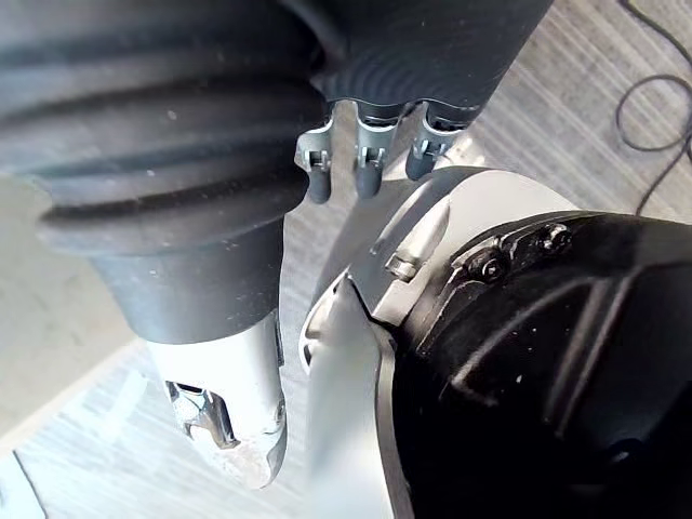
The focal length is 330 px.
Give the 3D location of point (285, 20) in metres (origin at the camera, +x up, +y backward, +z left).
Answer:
(0.040, -0.052, 0.008)

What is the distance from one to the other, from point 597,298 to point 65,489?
1.50m

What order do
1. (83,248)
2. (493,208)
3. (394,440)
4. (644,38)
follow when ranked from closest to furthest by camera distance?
(83,248) → (394,440) → (493,208) → (644,38)

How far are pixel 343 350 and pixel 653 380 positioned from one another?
0.405 ft

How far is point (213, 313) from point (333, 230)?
61.9 cm

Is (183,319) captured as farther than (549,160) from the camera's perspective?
No

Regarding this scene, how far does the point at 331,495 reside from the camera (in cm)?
8.8

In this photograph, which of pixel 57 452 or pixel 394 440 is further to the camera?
pixel 57 452

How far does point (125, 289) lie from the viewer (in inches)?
2.43

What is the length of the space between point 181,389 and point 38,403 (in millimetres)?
438

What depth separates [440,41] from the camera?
69 mm

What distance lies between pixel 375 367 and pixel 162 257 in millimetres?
62

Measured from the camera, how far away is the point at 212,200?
2.14 inches

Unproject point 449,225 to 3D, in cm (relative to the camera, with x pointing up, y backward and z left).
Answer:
(1.7, -11.9, -4.1)

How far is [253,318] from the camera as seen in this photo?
0.07 metres

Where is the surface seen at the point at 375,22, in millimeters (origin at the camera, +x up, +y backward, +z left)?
(47, -62, -7)

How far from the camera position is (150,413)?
88.7 centimetres

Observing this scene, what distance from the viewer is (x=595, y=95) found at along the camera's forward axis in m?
0.55

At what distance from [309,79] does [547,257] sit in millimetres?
137

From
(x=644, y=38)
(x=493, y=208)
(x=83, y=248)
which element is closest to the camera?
(x=83, y=248)

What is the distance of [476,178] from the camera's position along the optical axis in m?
0.12

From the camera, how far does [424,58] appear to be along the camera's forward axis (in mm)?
74
